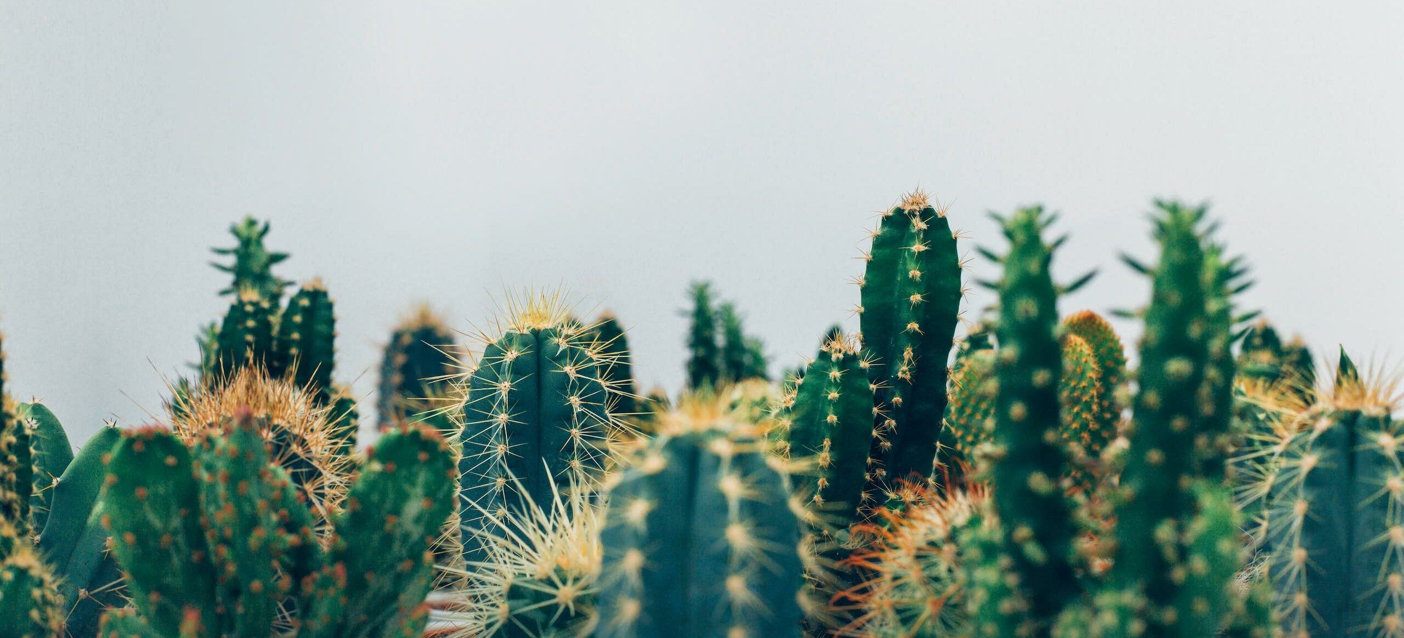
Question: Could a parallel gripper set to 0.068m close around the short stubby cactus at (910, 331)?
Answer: Yes.

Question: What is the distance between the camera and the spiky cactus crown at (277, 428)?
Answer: 0.353m.

